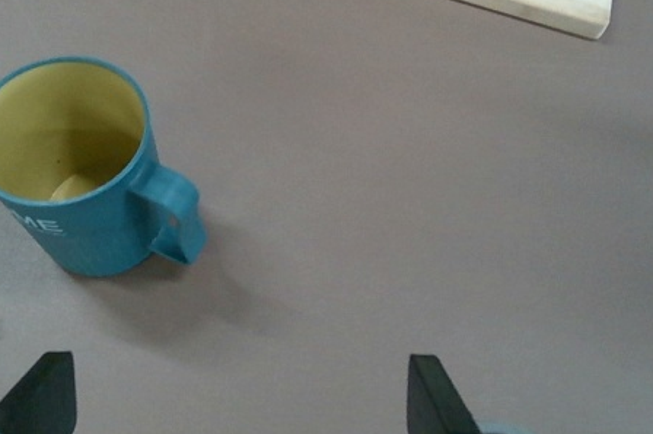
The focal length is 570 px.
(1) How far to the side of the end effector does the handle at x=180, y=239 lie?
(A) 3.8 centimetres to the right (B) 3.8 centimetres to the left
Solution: B
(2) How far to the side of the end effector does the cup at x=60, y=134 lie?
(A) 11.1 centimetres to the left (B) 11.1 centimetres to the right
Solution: A
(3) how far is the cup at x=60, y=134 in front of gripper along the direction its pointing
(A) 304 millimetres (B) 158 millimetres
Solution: B
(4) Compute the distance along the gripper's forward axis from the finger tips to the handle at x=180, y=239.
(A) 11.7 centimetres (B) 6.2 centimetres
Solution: A
